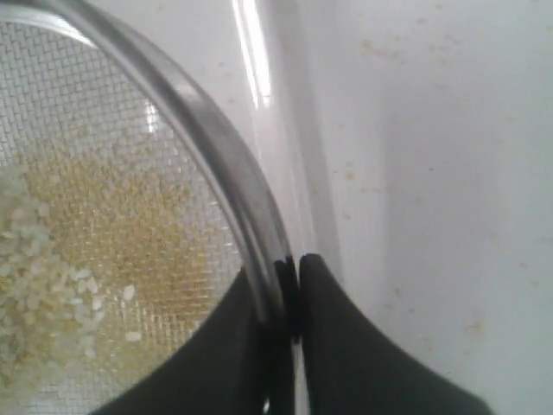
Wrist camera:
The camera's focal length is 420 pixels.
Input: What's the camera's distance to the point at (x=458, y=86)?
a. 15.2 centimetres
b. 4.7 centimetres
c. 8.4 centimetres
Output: a
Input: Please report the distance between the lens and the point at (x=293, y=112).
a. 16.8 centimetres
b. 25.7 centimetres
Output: a
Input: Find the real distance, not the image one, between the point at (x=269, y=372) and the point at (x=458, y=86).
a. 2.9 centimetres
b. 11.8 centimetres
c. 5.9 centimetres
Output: b
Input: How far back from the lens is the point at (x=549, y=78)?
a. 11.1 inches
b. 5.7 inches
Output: b
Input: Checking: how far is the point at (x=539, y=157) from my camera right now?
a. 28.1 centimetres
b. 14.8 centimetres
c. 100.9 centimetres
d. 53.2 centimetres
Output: b
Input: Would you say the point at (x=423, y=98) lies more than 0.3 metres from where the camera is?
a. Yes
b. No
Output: b
